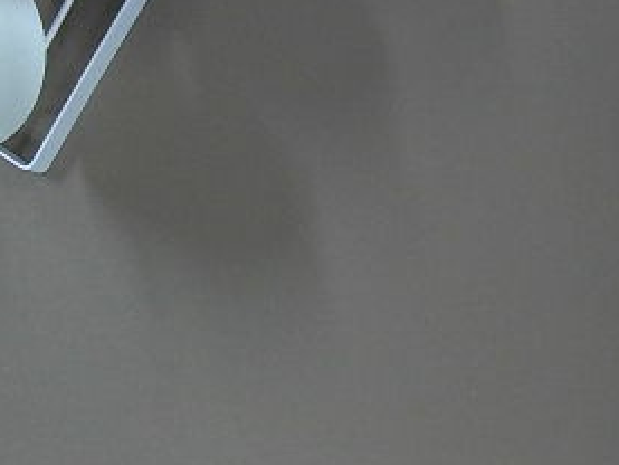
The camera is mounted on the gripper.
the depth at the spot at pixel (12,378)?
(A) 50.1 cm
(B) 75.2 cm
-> A
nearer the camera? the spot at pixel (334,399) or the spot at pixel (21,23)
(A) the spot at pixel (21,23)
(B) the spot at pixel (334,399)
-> A
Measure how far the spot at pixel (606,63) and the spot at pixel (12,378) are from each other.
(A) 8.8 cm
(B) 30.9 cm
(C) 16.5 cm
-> B
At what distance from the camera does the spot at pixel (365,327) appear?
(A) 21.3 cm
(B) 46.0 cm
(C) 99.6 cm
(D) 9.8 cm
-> B
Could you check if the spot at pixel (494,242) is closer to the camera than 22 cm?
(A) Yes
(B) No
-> B
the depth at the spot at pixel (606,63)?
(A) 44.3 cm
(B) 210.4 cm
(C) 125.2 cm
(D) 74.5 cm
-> A
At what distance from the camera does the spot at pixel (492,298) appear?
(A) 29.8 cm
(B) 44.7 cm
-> B
